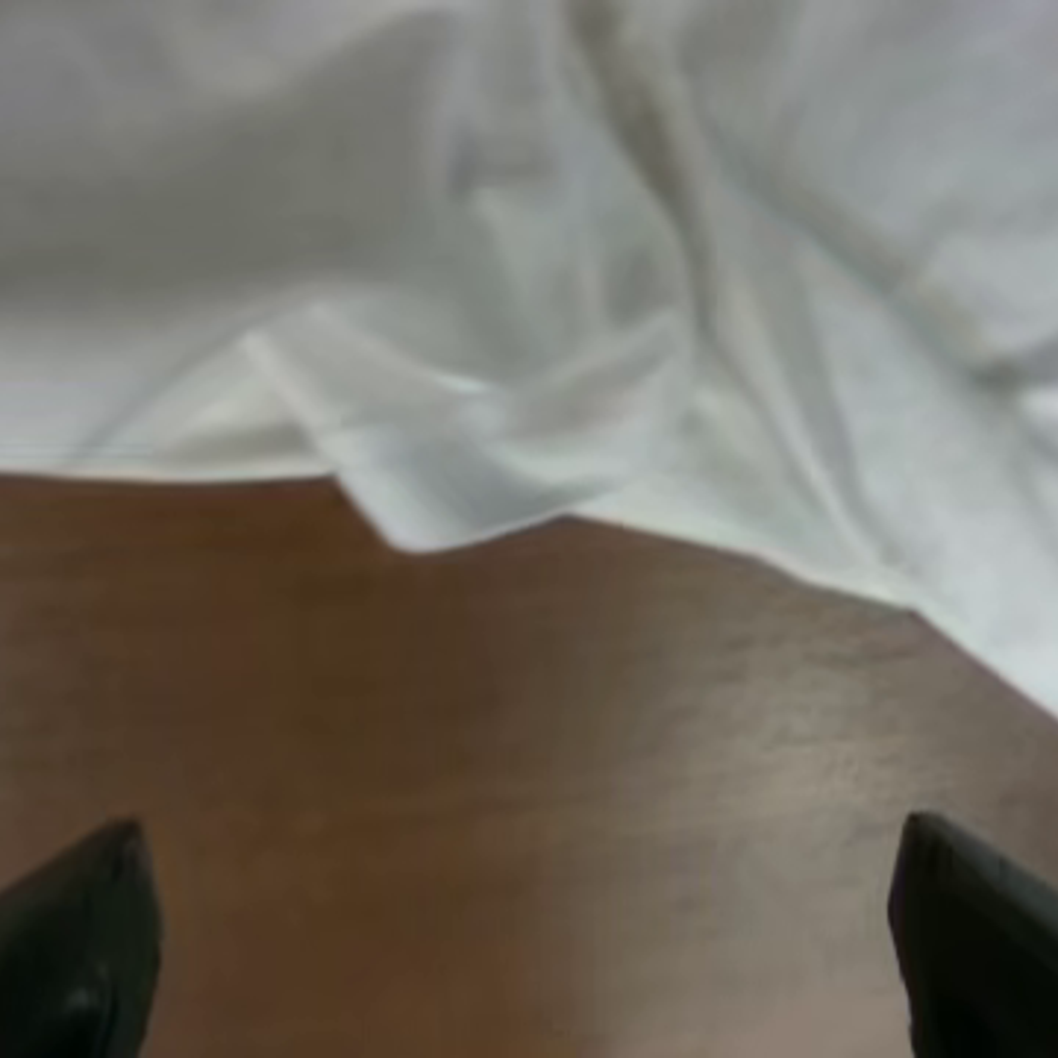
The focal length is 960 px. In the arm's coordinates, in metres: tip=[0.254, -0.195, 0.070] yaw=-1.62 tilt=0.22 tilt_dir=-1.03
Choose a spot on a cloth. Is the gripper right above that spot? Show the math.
Cloth: at (936, 298)
Spot straight below the gripper: (442, 569)
Gap right in the picture ≈ 0.090 m
Gap up in the picture ≈ 0.047 m
Picture right, in the arm's axes = (cos(yaw), sin(yaw)) = (cos(-1.62), sin(-1.62)) = (-0.049, -0.999)
Picture up, in the arm's axes = (-sin(yaw), cos(yaw)) = (0.999, -0.049)
Move = gap right × picture right + gap up × picture up = 0.090 × (-0.049, -0.999) + 0.047 × (0.999, -0.049) = (0.043, -0.092) m
Goal = tip + move = (0.254, -0.195) + (0.043, -0.092) = (0.297, -0.287) m
Distance to move = √(0.043² + (-0.092)²) = 0.102 m
Lined up (within 0.02 m)? 0.102 ≥ 0.02, so no
